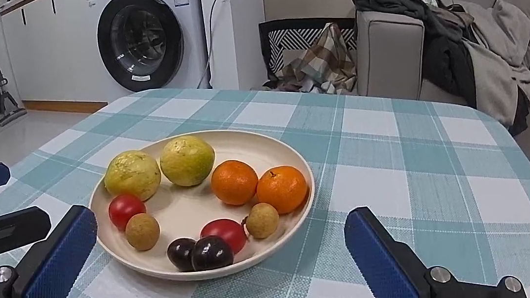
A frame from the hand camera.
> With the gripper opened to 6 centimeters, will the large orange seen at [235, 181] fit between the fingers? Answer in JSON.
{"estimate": true}
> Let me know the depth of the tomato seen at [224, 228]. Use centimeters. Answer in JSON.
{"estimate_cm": 19.8}
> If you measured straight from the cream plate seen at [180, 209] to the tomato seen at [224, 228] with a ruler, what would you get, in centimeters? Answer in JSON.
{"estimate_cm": 7.2}
